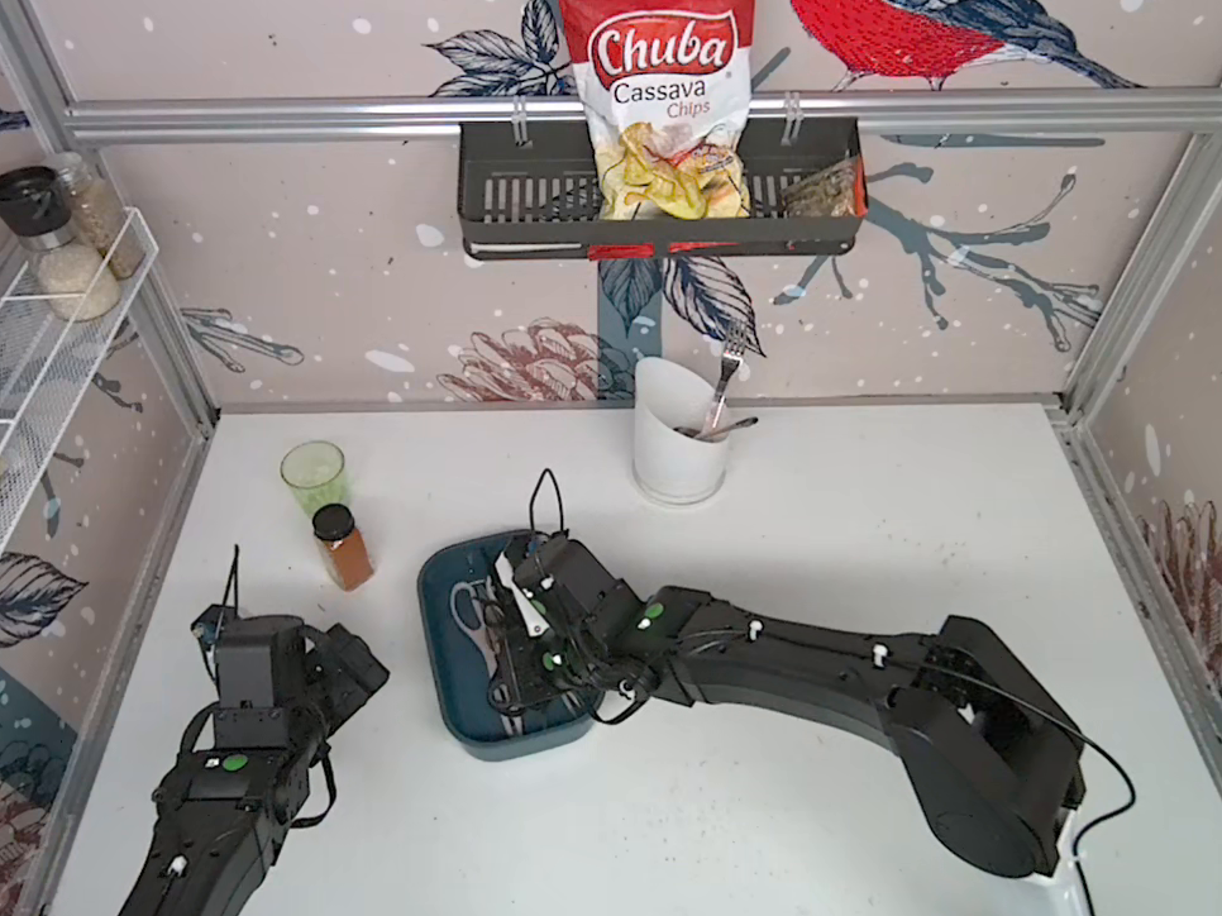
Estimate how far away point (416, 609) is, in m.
0.969
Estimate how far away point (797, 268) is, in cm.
115.1
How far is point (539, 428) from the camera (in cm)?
123.8
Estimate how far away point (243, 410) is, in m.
1.258
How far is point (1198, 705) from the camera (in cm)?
98.1
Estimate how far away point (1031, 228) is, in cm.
110.9
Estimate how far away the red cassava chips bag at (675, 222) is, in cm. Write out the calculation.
Edge pixels: (601, 223), (749, 220)
Physical span ~ 14.6 cm
Apparent span = sqrt((749 - 601)**2 + (223 - 220)**2) = 148 px
Focal length ~ 920 px
Depth = focal length * physical span / apparent span = 920 * 14.6 / 148 = 90.8 cm
